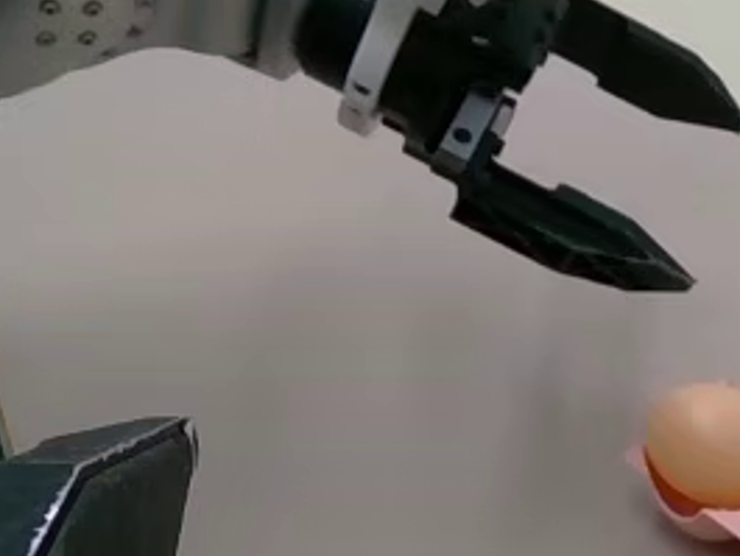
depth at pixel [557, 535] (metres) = 0.36
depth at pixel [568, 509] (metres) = 0.37
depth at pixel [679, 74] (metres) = 0.37
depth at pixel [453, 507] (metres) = 0.37
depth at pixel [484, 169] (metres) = 0.33
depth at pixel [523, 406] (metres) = 0.41
